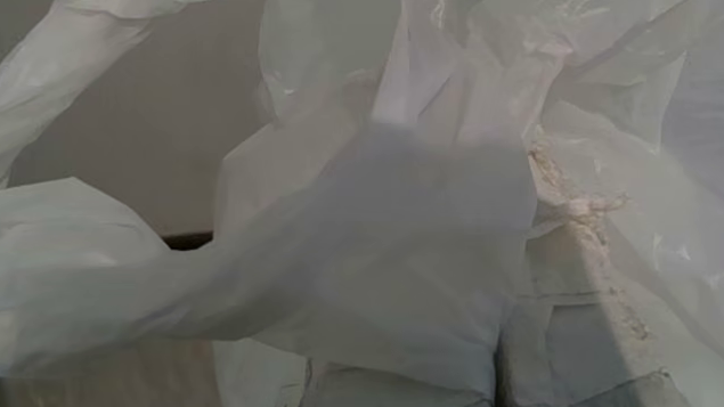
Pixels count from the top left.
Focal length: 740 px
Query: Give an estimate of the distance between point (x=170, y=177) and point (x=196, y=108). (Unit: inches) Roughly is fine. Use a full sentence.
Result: The real-world distance between point (x=170, y=177) and point (x=196, y=108) is approximately 4 inches.
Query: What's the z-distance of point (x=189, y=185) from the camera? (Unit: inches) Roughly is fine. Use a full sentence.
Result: Point (x=189, y=185) has a depth from the camera of 31 inches.
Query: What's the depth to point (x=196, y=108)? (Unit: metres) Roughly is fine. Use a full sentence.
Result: Point (x=196, y=108) sits 0.69 metres from the camera.
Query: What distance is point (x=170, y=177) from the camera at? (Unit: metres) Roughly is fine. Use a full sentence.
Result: Point (x=170, y=177) sits 0.77 metres from the camera.
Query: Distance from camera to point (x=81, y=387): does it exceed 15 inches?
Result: Yes
